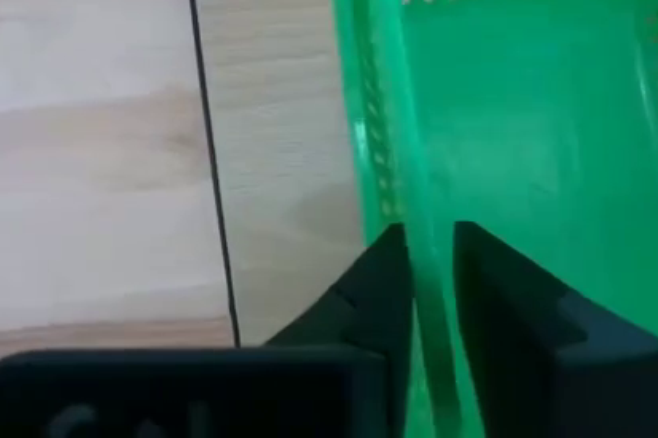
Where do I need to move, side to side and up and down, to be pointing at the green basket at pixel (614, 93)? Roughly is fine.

right by 75 mm / up by 12 mm

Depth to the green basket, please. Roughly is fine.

192 mm

